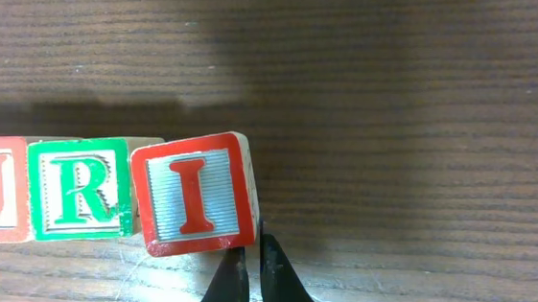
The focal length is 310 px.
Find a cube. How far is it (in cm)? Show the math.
Pixel: (193, 173)
Opposite edges: (186, 139), (205, 250)
Apparent size = sqrt((205 - 186)**2 + (250 - 139)**2) = 113 px
True size ~ 3.0 cm
Distance = focal length * true size / apparent size = 310 * 3.0 / 113 = 8.2 cm
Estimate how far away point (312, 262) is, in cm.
11.0
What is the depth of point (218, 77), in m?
0.11
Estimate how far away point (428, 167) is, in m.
0.11
